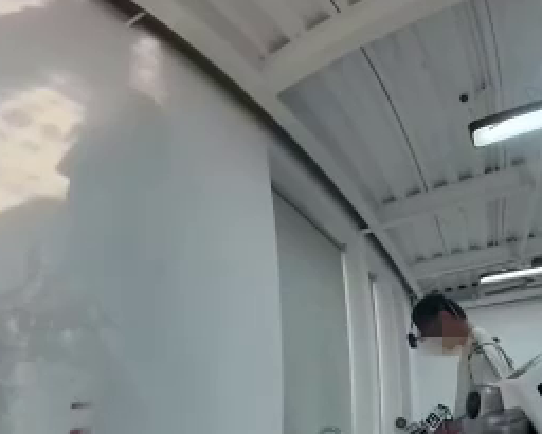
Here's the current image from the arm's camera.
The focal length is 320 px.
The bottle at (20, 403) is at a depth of 1.0 ft.
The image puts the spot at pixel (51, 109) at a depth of 2.7 ft.
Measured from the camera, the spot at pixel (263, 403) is 3.7 ft away.
